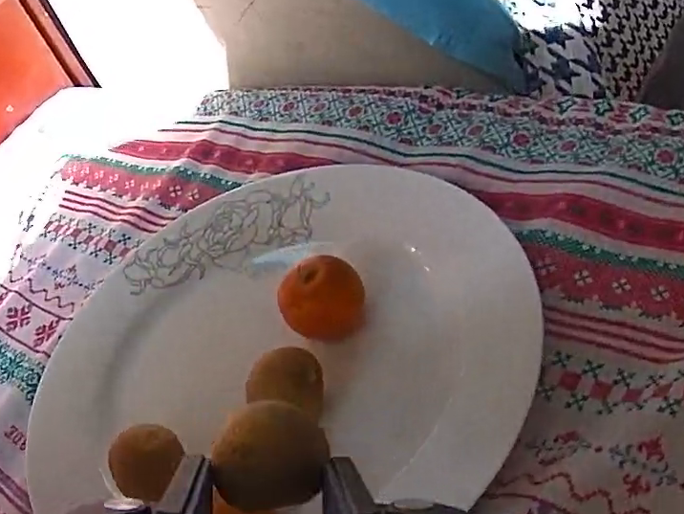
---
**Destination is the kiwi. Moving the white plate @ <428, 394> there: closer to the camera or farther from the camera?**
Closer.

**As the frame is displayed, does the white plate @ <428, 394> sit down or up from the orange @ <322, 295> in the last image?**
Down.

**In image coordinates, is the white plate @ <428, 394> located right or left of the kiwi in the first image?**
Right.

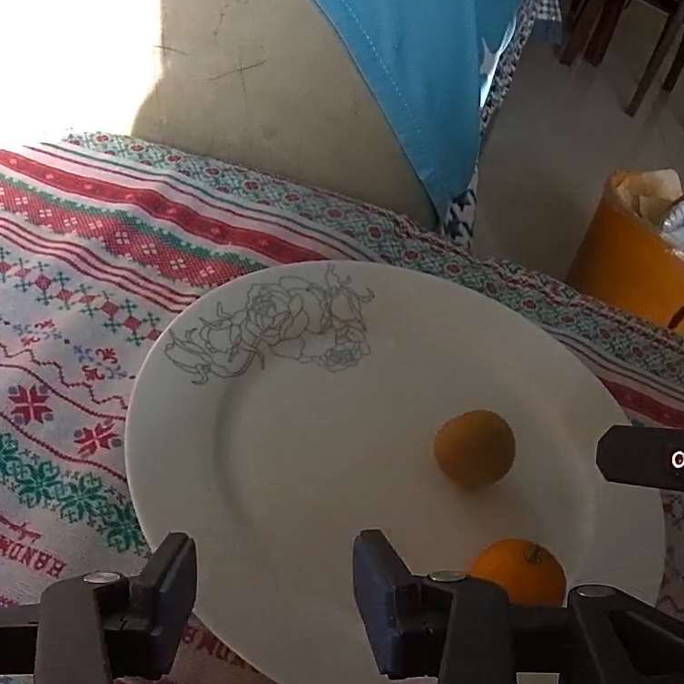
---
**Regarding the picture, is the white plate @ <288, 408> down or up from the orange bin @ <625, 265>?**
Down.

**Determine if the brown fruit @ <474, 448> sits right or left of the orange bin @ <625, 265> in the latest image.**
Left.

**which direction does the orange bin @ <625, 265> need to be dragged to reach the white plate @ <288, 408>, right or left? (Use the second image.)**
Left.

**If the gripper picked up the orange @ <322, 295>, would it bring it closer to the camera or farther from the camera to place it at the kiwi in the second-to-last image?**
Closer.

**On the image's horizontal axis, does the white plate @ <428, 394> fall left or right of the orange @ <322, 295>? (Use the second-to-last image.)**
Right.

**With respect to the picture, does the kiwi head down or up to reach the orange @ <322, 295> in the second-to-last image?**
Up.

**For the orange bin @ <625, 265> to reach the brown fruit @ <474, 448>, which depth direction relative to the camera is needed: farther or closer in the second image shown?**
Closer.

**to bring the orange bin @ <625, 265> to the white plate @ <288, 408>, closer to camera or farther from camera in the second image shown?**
Closer.

